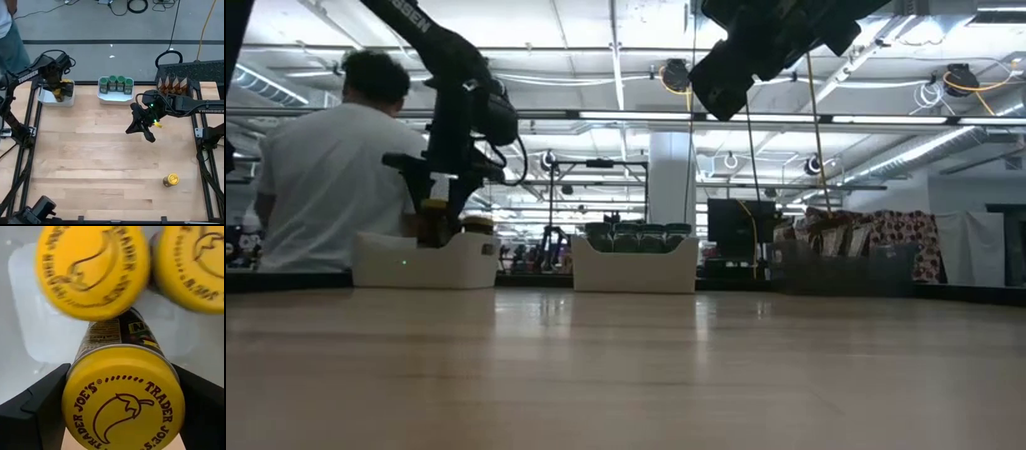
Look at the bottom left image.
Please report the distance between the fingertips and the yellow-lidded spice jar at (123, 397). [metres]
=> ~0.037 metres
